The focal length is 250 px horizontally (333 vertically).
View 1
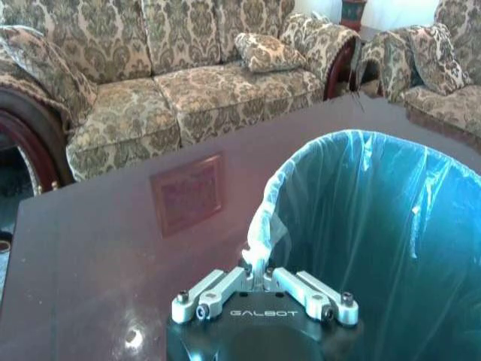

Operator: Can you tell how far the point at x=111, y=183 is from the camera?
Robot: 2.8 ft
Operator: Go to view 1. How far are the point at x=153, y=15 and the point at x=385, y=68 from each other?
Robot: 5.3 ft
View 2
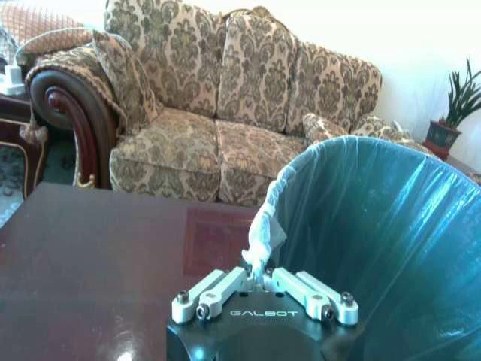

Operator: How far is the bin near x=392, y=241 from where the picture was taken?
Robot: 0.9 ft
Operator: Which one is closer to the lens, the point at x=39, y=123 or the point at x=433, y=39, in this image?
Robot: the point at x=39, y=123
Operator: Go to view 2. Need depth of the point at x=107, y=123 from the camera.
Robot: 3.8 ft
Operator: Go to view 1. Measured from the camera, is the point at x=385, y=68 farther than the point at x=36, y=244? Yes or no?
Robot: yes
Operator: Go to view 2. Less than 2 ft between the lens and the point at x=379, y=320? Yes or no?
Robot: yes
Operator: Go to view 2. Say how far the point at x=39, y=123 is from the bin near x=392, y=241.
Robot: 4.6 ft
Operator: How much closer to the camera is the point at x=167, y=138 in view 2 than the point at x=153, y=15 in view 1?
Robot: 1.2 ft
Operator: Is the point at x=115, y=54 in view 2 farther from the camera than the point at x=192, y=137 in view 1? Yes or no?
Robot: no
